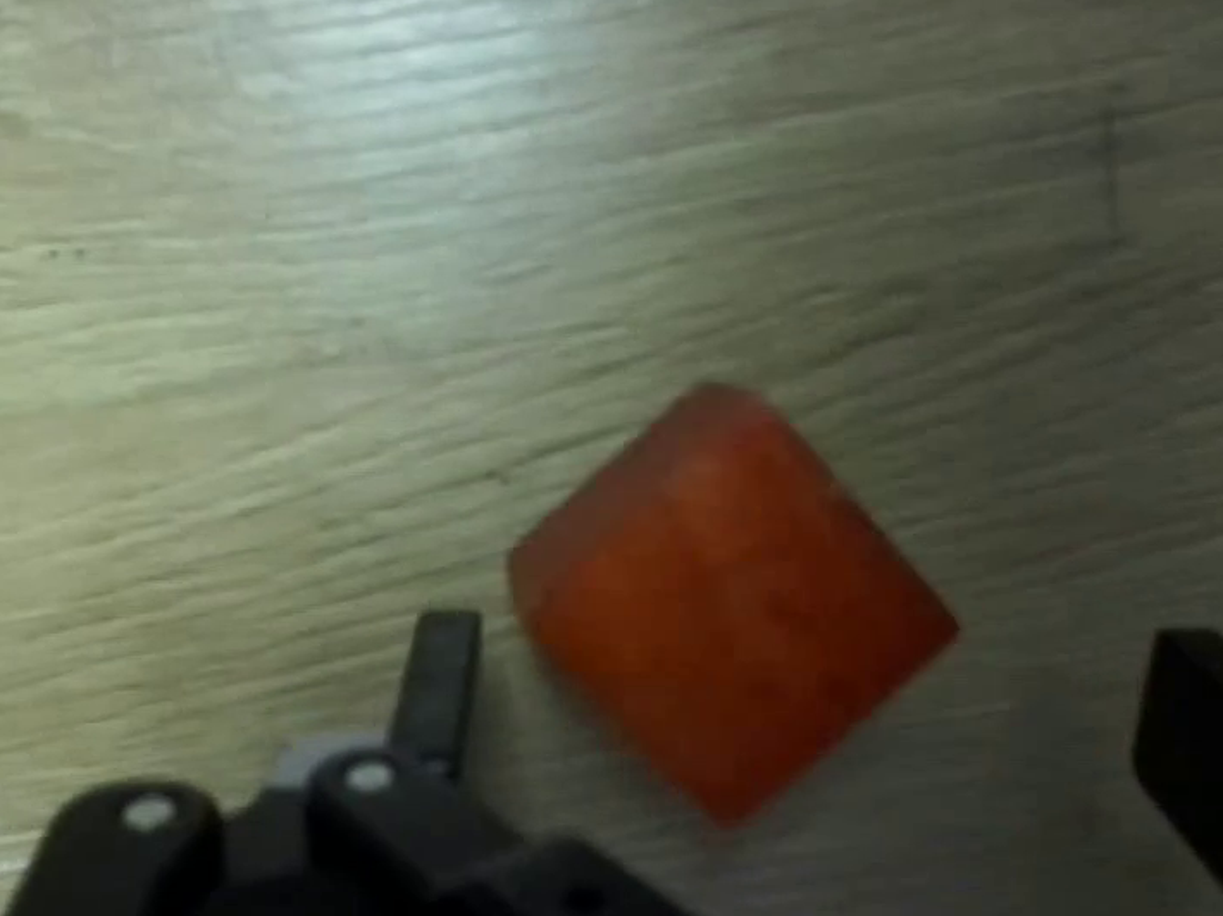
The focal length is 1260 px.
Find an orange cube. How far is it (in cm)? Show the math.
Pixel: (727, 610)
Edge pixels: (600, 710), (846, 494)
Size in pixels = √((846 - 600)² + (710 - 494)²) = 327 px
Actual size ≈ 4.0 cm
Distance from the camera = focal length · actual size / size in pixels = 1260 · 4.0 / 327 = 15.4 cm
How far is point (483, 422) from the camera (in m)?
0.180
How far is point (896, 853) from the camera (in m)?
0.196
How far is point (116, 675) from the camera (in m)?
0.185
